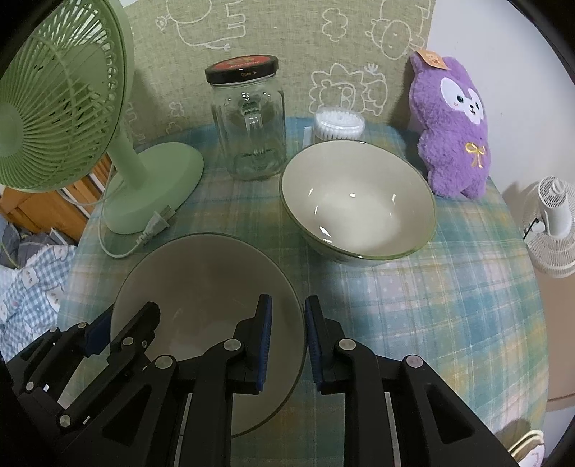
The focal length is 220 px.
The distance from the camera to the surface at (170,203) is 24 centimeters.
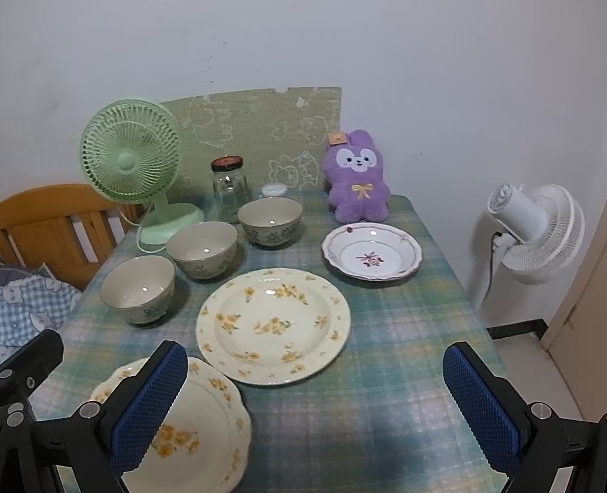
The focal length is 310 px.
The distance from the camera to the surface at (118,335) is 41 centimeters.
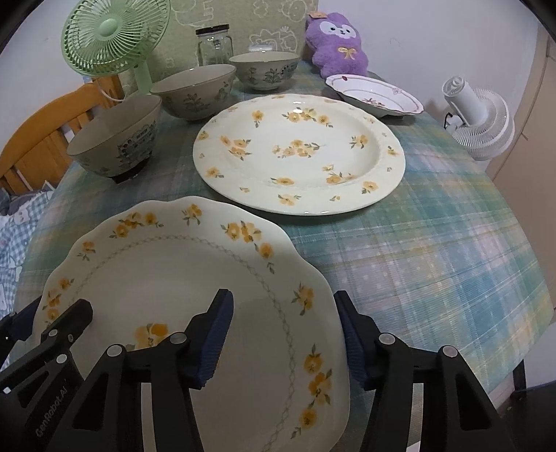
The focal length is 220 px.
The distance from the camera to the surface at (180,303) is 13 centimeters.
